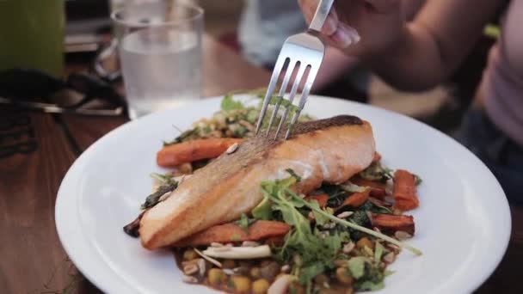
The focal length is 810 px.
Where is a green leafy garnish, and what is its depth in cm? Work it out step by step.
Pixel: (297, 217)
Opposite edges: (262, 190), (421, 254)
Apparent size = sqrt((421 - 262)**2 + (254 - 190)**2) = 171 px
Real size ~ 9.2 cm
Depth = focal length * real size / apparent size = 810 * 9.2 / 171 = 43.6 cm
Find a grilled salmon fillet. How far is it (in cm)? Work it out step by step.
Pixel: (256, 167)
Opposite edges: (139, 229), (372, 129)
Apparent size = sqrt((372 - 139)**2 + (229 - 129)**2) = 254 px
Real size ~ 14.3 cm
Depth = focal length * real size / apparent size = 810 * 14.3 / 254 = 45.6 cm
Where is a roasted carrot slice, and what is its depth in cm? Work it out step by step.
Pixel: (236, 233)
Opposite edges: (175, 244), (289, 226)
Apparent size = sqrt((289 - 175)**2 + (244 - 226)**2) = 115 px
Real size ~ 6.2 cm
Depth = focal length * real size / apparent size = 810 * 6.2 / 115 = 43.7 cm
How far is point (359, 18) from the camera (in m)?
0.59
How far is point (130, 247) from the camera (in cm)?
43.2
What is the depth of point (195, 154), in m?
0.53
